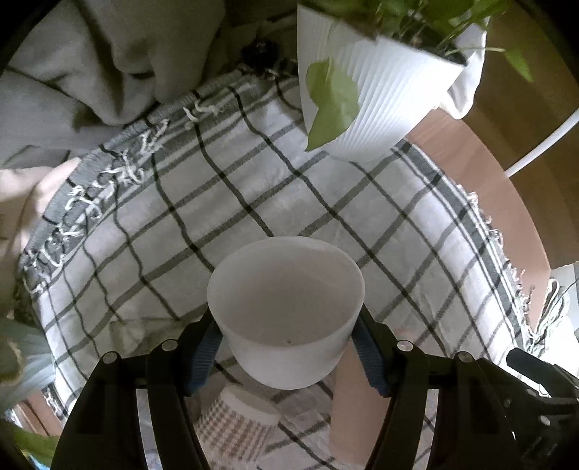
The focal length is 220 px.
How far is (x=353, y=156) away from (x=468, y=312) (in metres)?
0.228

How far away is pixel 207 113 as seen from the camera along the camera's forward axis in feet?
0.738

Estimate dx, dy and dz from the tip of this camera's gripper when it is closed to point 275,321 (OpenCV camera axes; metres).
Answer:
(-0.004, -0.004, -0.046)

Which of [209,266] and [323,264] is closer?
[323,264]

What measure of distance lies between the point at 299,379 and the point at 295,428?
0.425ft

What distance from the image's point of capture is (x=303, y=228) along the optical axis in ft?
0.680

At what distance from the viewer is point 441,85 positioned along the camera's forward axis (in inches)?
3.94

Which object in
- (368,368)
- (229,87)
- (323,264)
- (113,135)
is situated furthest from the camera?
(229,87)

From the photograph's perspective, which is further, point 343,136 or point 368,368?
point 343,136

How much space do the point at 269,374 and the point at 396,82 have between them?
186 mm

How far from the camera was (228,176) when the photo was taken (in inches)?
8.58

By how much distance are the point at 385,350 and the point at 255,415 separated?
110 mm

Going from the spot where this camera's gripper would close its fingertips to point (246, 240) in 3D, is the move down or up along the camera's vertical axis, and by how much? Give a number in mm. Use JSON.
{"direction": "up", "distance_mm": 39}

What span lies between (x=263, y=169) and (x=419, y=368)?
0.215 meters

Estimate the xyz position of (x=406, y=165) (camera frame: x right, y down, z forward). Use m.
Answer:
(0.146, -0.097, 0.230)

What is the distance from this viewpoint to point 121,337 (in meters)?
0.173

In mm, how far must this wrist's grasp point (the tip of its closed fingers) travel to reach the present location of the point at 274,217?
100

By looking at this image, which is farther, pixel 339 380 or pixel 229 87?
pixel 229 87

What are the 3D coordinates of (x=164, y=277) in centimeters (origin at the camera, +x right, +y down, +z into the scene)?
(-11.8, 3.2, 19.0)

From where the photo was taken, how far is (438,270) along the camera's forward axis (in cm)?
20.1

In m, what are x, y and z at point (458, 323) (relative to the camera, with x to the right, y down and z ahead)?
(0.196, 0.090, 0.186)

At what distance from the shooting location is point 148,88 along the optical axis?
6.59 inches

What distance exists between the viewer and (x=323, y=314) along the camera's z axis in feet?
0.276

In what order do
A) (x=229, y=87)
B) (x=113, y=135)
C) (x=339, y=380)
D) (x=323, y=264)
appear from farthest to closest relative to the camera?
(x=229, y=87)
(x=113, y=135)
(x=339, y=380)
(x=323, y=264)

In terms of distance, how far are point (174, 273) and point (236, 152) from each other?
0.142 m

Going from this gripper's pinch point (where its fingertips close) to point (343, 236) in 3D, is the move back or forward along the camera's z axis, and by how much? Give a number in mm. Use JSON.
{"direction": "forward", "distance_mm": 76}

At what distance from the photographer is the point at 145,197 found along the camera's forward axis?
20.8 cm
